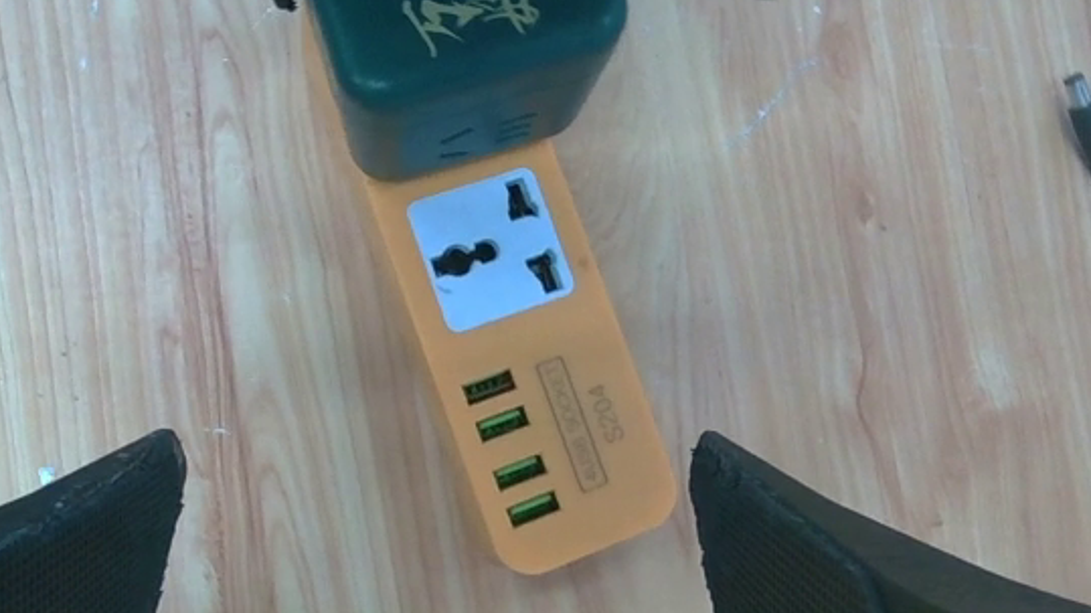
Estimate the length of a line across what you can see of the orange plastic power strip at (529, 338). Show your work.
Real size ~ 4.8 cm
Edge pixels: (429, 374), (612, 310)
Apparent size = sqrt((612 - 429)**2 + (374 - 310)**2) = 194 px
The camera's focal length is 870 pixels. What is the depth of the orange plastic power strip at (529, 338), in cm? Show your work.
Distance from the camera = focal length * real size / apparent size = 870 * 4.8 / 194 = 21.5 cm
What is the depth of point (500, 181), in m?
0.211
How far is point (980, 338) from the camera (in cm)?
26.7
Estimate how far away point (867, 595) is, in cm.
8.3
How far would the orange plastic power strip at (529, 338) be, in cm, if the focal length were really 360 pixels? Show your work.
Distance from the camera = focal length * real size / apparent size = 360 * 4.8 / 194 = 8.9 cm
